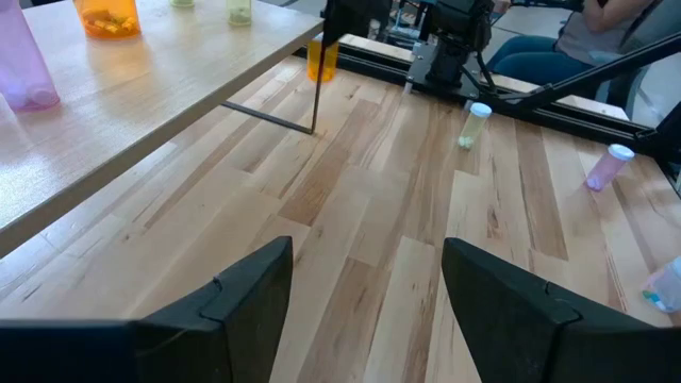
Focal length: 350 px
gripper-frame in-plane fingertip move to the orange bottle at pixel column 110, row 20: Left by 19 cm, up by 9 cm.
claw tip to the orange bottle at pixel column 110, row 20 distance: 28 cm.
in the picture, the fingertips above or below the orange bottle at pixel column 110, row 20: Below.
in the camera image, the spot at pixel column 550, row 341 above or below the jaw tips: Below.
